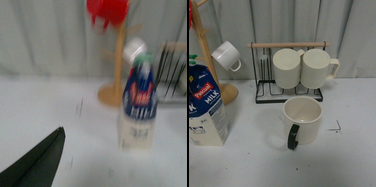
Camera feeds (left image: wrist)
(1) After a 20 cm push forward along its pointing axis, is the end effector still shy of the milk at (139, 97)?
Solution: No.
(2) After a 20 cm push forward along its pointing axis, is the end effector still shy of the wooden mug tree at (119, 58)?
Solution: Yes.
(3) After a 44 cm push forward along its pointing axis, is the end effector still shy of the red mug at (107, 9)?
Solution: No.
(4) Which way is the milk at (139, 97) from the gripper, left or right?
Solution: right
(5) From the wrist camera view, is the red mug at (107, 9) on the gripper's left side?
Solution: Yes.
